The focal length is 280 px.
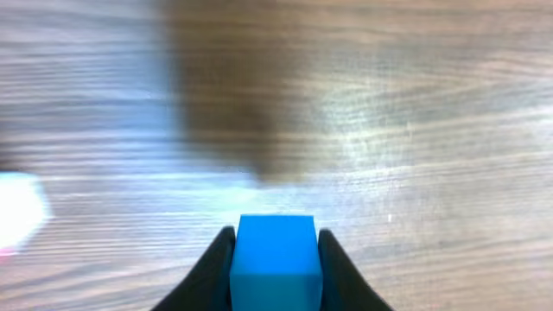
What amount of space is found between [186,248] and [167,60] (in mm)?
97

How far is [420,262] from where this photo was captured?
0.170 m

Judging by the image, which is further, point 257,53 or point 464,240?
point 464,240

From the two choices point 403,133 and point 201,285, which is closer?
point 201,285

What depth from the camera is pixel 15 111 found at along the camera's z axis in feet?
0.370

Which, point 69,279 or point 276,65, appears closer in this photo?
point 276,65

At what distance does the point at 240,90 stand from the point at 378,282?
0.478 ft

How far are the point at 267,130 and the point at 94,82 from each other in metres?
0.070

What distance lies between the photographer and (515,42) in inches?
4.51

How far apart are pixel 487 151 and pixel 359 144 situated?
0.066 meters

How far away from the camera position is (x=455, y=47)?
0.114 meters

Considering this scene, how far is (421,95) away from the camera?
0.397ft

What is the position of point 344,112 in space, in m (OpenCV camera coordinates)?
(0.030, -0.020, 0.122)

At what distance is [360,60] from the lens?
0.112m

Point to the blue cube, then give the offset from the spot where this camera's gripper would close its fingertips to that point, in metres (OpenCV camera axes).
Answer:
(276, 254), offset (0.000, -0.003, -0.018)

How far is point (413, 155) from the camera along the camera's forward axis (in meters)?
0.134

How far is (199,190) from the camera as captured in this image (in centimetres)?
13.6

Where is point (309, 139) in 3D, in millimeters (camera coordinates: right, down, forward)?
(16, -8, 127)
